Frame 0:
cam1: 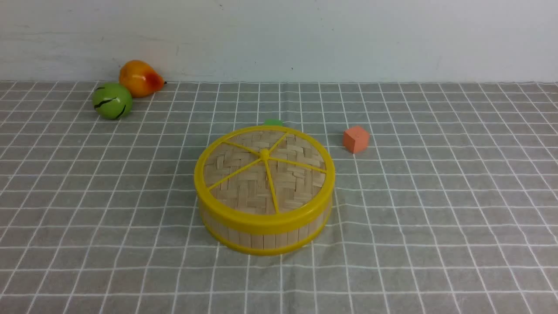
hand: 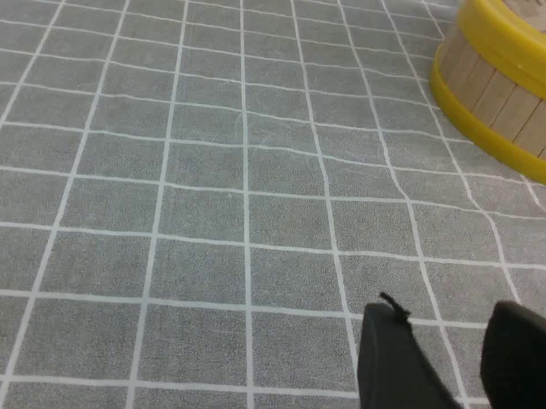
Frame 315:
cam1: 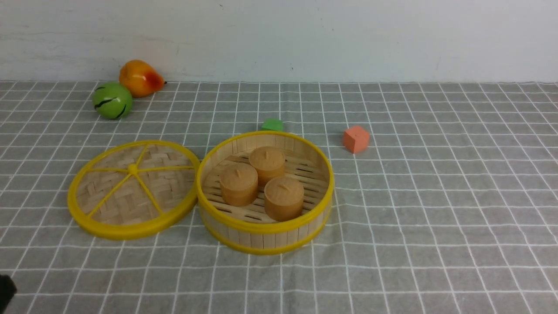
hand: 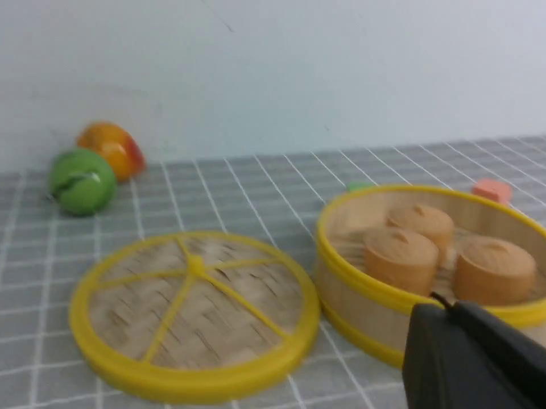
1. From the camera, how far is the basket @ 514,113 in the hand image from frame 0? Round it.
35 cm.
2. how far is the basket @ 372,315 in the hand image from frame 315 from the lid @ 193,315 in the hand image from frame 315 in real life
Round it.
14 cm.
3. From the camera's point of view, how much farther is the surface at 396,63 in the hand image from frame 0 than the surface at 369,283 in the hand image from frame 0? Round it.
18 cm.
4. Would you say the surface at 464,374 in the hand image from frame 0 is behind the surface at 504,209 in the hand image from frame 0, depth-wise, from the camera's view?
No.
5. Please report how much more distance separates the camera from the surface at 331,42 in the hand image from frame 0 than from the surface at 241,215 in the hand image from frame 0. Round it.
16 cm.
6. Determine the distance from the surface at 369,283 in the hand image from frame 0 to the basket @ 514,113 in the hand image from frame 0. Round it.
17 cm.
